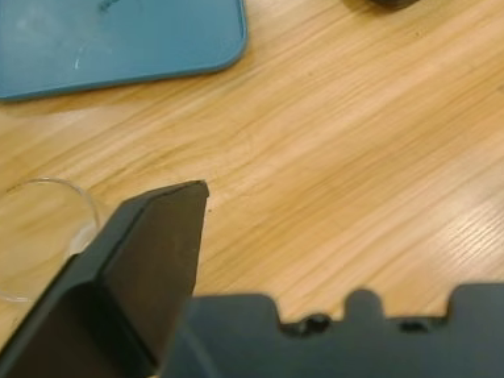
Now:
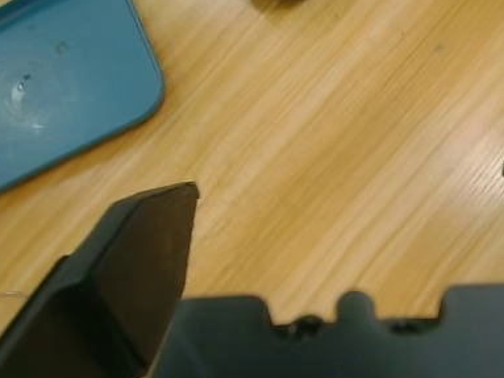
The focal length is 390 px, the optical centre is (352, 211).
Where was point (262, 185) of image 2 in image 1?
[311, 160]
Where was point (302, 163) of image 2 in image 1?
[353, 152]
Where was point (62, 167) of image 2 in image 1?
[124, 90]
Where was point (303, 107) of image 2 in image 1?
[367, 103]
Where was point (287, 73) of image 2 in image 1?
[361, 69]
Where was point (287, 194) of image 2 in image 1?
[332, 175]
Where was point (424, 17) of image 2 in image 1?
[494, 59]
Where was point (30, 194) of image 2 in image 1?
[85, 105]
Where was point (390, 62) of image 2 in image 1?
[455, 87]
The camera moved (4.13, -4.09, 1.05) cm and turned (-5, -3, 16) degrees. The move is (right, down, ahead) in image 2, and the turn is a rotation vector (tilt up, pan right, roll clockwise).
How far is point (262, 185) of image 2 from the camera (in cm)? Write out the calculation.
Match in image 1: (311, 160)
Lens distortion: small
Corrected for the turn = (311, 160) rotated by (5, 3, -16) degrees = (314, 136)
Parallax in x = 314 − 262 = 52 px
Pixels from centre = 314 − 352 = -38 px
Depth = (focal length × move right − pixels from centre × move ahead) / parallax = (390 × 4.13 − (-38) × 1.05) / 52 = (1610.7 − (-39.9)) / 52 = 1650.6 / 52 = 31.7 cm
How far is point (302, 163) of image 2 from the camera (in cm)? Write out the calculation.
Match in image 1: (353, 152)
Lens distortion: small
Corrected for the turn = (353, 152) rotated by (5, 3, -16) degrees = (352, 116)
Parallax in x = 352 − 302 = 50 px
Pixels from centre = 352 − 352 = 0 px
Depth = (focal length × move right − pixels from centre × move ahead) / parallax = (390 × 4.13 − 0 × 1.05) / 50 = (1610.7 − 0) / 50 = 1610.7 / 50 = 32.2 cm
